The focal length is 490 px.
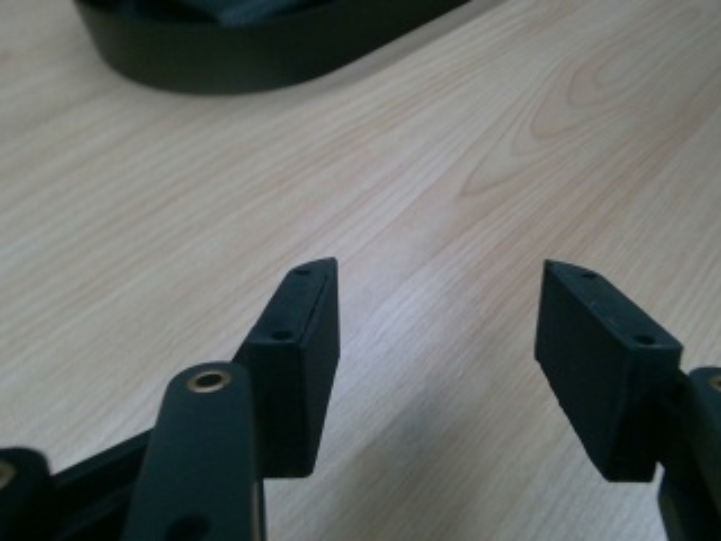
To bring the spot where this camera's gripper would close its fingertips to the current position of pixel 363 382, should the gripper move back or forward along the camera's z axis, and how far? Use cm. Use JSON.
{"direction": "forward", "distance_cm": 2.2}

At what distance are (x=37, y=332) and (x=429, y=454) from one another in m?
0.119

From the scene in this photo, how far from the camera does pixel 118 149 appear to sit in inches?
7.87

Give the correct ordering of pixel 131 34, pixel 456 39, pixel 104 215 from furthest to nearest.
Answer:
pixel 456 39, pixel 131 34, pixel 104 215

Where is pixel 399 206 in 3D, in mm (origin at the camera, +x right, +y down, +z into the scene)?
(14, -23, 175)

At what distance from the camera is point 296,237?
168 millimetres

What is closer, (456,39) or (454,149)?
(454,149)

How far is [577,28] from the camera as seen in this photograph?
0.246 m

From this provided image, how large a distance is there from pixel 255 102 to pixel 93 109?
0.069 meters

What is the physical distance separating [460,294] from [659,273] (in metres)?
0.065

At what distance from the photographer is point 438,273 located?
6.14 inches

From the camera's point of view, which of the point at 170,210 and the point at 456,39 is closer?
the point at 170,210

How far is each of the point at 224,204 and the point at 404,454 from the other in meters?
0.108

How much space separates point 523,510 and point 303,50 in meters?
0.191

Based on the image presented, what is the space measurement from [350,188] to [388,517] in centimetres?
11.2

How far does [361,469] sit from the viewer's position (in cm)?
12.0

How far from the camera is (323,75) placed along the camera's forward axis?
225mm

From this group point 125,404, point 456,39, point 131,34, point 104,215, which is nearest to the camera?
point 125,404

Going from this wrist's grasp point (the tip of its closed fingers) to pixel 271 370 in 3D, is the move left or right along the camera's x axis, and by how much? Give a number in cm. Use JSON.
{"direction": "left", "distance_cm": 3.0}

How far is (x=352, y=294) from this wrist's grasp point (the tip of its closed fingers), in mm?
45

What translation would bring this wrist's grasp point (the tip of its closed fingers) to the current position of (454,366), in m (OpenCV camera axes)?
(0.009, 0.019, 0.023)

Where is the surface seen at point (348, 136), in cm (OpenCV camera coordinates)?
(-0.5, -5.5, 20.0)

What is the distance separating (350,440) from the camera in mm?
125

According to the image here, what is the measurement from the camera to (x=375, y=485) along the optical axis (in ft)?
0.387

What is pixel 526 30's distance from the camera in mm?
247

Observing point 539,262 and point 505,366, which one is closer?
point 505,366

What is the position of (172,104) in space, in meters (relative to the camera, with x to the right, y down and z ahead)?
(-0.081, -0.072, 0.217)
